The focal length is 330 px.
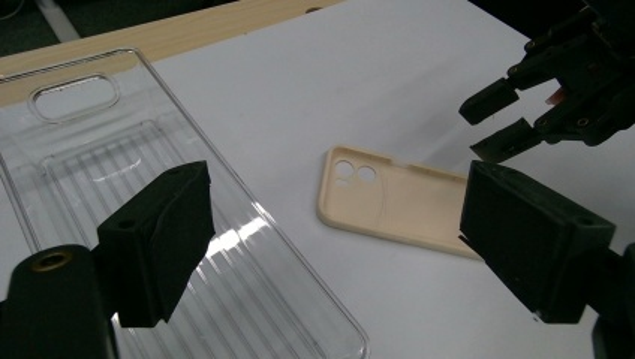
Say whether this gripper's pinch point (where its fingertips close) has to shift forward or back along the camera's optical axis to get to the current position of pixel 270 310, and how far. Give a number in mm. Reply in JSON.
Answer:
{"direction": "forward", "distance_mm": 105}

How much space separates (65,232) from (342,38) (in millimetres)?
358

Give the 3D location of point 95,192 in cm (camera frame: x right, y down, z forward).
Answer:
(-16.6, 0.9, 24.1)

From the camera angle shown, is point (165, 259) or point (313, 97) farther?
point (313, 97)

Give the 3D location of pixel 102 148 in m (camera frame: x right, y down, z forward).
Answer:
(-0.174, -0.025, 0.262)

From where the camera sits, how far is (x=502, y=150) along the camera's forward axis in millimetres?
234

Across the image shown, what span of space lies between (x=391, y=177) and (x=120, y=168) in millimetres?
230

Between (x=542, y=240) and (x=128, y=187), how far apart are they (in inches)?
10.33

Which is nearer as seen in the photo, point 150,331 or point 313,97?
point 150,331

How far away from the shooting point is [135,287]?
69 millimetres

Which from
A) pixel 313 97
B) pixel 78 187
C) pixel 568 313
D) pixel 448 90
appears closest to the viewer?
pixel 568 313

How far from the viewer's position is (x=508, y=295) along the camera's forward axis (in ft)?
0.837

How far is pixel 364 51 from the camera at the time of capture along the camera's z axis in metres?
0.409

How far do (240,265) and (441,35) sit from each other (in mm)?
429

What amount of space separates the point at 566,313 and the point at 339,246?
18.7 centimetres

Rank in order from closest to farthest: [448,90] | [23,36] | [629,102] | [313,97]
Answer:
[629,102], [313,97], [448,90], [23,36]

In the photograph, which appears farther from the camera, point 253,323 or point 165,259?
point 253,323

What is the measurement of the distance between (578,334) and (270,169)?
0.275 meters

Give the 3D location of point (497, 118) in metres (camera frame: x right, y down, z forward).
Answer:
(0.213, -0.072, 0.381)

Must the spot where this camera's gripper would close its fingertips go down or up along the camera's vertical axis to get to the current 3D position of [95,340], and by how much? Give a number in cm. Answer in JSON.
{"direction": "down", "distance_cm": 2.2}

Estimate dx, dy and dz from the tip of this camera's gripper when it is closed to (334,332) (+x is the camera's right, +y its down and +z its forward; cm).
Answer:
(0.2, 10.0, 10.5)

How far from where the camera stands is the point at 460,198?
30.2cm

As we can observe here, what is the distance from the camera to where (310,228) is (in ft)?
0.844

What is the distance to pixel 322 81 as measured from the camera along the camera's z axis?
1.187 feet

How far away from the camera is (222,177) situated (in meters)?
0.269

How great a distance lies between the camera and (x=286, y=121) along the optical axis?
0.317 meters

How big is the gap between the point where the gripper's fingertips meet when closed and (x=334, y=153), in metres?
0.194
